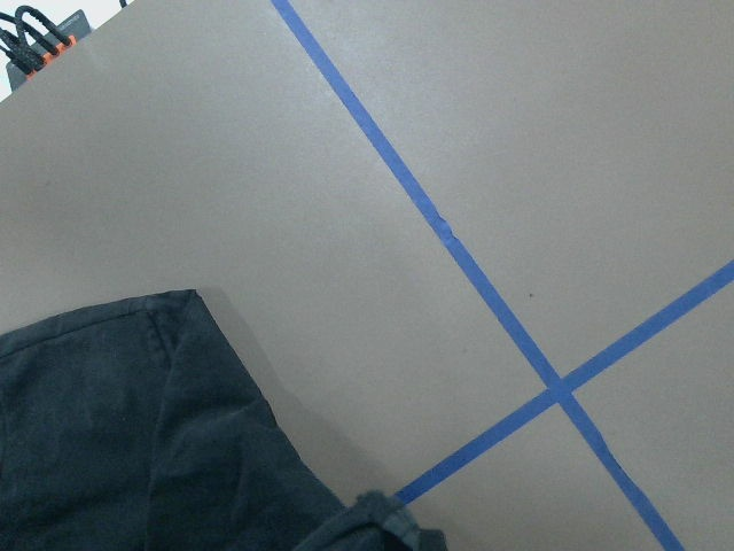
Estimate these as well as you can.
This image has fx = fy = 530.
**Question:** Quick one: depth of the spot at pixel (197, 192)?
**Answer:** 375 millimeters

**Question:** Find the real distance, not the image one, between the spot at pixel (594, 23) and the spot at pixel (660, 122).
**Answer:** 81 millimeters

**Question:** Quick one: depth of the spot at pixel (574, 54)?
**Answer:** 356 millimeters

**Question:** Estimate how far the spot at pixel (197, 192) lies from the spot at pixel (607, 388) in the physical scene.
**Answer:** 301 millimeters

